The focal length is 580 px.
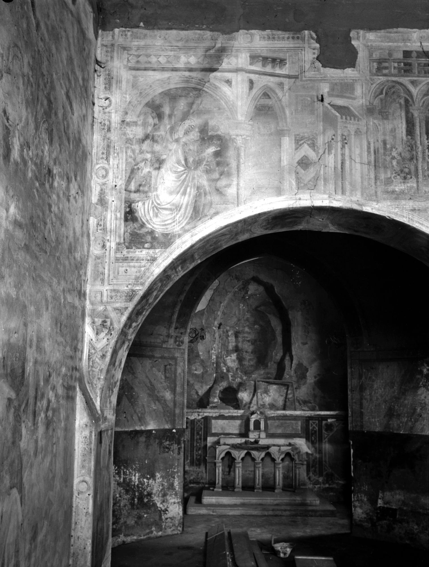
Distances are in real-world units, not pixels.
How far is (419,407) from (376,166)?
13.0 ft

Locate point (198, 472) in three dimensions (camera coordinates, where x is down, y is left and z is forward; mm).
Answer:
(3373, 280, 10438)

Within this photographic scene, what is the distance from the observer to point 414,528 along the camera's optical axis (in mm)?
8266

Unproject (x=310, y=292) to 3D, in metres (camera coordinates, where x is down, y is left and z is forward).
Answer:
(0.17, -1.87, 11.41)

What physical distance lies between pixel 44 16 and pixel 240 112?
240 cm

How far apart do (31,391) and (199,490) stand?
22.9 ft

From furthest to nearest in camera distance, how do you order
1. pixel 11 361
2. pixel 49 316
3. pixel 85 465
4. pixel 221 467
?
pixel 221 467 > pixel 85 465 > pixel 49 316 > pixel 11 361

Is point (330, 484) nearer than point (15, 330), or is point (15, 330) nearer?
point (15, 330)

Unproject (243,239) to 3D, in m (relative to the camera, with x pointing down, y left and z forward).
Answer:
(-0.49, -0.32, 6.60)

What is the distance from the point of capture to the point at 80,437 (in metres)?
5.27

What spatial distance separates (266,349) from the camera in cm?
1155

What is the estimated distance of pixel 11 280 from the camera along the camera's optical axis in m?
3.62

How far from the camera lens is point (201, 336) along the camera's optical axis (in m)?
11.2

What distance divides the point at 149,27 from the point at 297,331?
6.76 m

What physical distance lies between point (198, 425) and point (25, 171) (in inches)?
298

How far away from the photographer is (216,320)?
11.4m

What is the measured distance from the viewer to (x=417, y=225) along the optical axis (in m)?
5.90

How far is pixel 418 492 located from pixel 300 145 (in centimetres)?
531

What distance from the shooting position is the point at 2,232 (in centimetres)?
345

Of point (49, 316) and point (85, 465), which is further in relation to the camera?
point (85, 465)

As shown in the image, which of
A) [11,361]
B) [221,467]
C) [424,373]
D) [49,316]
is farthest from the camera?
[221,467]

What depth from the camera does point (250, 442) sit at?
10.3 meters

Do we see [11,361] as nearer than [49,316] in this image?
Yes
